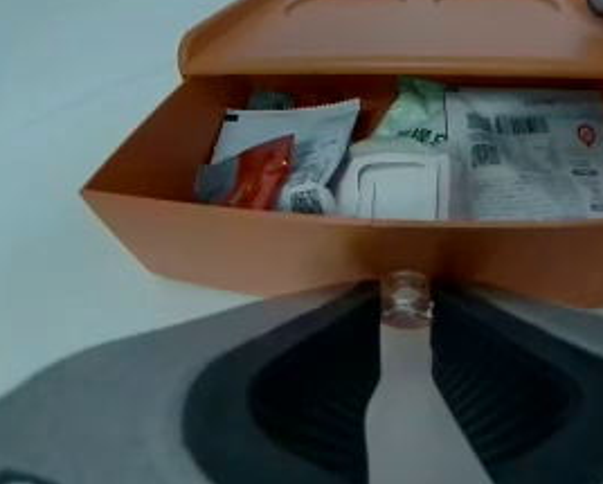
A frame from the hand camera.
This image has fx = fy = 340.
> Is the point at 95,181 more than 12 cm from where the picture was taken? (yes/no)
Yes
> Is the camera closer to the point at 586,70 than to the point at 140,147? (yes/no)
Yes
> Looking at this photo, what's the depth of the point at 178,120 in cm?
17.0 cm
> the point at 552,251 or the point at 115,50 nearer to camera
The point at 552,251
